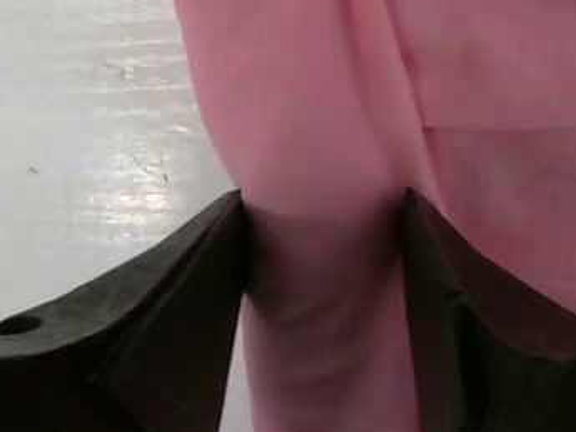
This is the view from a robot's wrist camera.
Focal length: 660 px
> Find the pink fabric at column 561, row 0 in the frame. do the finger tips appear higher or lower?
lower
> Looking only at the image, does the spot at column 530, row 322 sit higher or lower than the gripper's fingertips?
lower
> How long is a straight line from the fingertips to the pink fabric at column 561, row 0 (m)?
0.070
